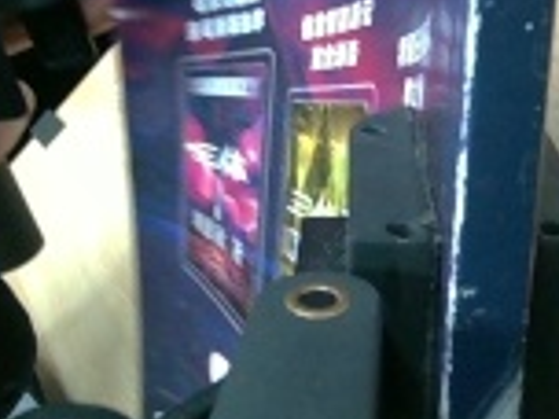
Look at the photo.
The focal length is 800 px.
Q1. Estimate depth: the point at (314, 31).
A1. About 16.1 cm.

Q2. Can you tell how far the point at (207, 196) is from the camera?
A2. About 21.5 cm.

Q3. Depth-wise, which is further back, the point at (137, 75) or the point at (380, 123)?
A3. The point at (137, 75).

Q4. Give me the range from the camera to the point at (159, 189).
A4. About 24.2 cm.

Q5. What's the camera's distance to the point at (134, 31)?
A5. About 24.1 cm.

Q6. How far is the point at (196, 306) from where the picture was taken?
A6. About 23.2 cm.

